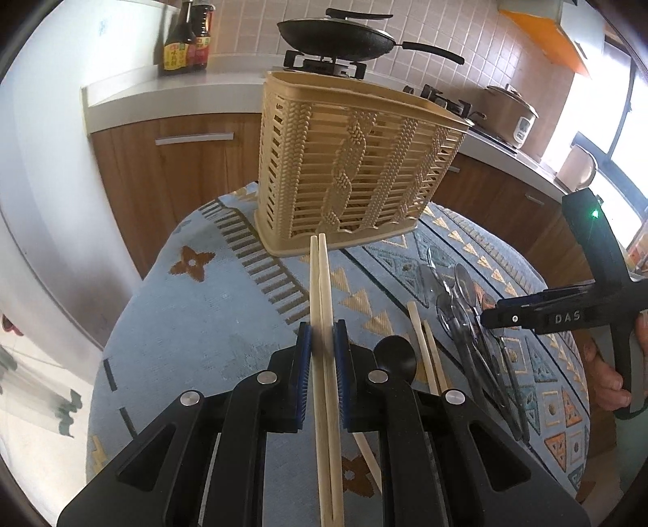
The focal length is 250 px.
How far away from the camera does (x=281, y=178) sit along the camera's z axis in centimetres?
16.1

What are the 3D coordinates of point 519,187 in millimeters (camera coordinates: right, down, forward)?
(584, -241, 547)

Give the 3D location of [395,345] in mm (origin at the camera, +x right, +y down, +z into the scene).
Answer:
(51, 55, 166)

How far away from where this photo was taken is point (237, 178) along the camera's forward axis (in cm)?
41.6

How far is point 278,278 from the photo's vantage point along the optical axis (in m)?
0.205

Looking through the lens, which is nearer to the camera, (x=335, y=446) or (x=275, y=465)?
(x=335, y=446)

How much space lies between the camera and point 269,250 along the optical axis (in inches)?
8.58

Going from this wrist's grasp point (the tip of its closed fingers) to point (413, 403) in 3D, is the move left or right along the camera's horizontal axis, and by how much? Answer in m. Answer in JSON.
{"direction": "right", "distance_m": 0.027}

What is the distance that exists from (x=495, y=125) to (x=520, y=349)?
3.467 ft

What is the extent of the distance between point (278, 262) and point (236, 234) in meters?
0.053

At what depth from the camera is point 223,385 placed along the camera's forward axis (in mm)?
141

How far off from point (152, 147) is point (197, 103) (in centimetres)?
11.6

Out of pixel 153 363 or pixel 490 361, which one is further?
pixel 490 361

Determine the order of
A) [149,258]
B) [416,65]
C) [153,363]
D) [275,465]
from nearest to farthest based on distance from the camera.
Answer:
[275,465] → [153,363] → [149,258] → [416,65]

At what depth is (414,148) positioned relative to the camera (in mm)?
178

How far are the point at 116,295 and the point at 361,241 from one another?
0.542 meters

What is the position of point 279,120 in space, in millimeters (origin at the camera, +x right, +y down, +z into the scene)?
(-28, -94, 137)

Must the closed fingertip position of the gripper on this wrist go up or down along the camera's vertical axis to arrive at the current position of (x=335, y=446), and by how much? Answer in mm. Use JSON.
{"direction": "down", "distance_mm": 46}

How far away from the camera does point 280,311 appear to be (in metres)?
0.186

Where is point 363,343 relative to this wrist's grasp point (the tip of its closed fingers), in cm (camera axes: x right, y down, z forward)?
(3.0, 2.2, 5.2)

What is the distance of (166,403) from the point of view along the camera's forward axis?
0.400 ft

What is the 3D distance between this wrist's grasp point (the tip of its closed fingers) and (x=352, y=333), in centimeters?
6.2

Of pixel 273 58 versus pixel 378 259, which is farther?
pixel 273 58

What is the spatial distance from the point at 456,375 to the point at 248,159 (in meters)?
0.430

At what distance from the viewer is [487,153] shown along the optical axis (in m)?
0.443

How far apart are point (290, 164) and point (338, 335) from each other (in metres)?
0.111

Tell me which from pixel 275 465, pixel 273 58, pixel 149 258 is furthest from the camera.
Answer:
pixel 273 58
